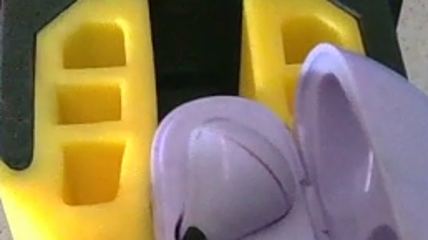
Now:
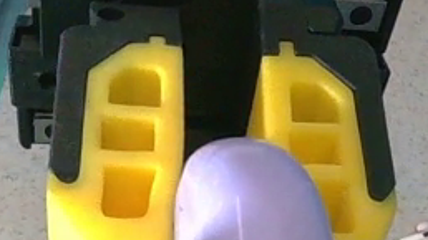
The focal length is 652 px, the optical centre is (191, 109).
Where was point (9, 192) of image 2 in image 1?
hidden
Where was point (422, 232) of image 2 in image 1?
out of view
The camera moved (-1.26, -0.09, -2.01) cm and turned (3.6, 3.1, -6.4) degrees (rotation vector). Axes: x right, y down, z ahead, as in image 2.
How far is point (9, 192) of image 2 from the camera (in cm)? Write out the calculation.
In image 1: hidden, so can't triangulate
Depth by eye ≈ 43.9 cm
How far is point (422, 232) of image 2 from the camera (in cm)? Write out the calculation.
In image 1: out of view, so can't triangulate
Depth by eye ≈ 44.3 cm
